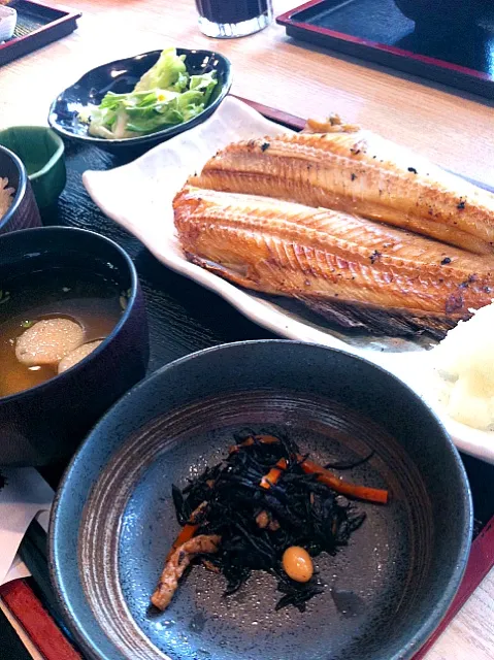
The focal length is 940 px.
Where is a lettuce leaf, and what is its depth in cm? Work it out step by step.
Location: (154, 100)
Edges: (89, 131), (215, 72)
Size in the image = √((215 − 89)² + (131 − 72)²) = 139 px
Physical size ≈ 9.6 cm
Depth = focal length × physical size / size in the image = 940 × 9.6 / 139 = 64.9 cm
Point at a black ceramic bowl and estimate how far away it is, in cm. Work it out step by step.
Location: (125, 84)
Edges: (48, 119), (230, 71)
Size in the image = √((230 − 48)² + (119 − 71)²) = 188 px
Physical size ≈ 13.7 cm
Depth = focal length × physical size / size in the image = 940 × 13.7 / 188 = 68.5 cm
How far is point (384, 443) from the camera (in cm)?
44.1
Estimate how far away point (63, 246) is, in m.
0.49
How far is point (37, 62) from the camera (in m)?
0.85
